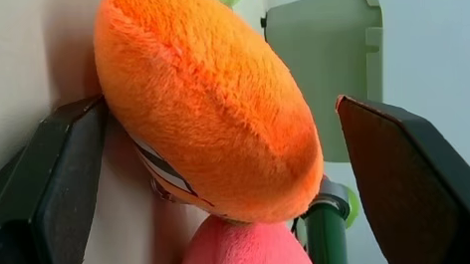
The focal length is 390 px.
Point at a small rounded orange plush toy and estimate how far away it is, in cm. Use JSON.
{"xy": [213, 112], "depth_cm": 8.3}
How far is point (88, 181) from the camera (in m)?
0.082
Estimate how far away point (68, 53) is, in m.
0.096
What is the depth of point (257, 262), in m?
0.118
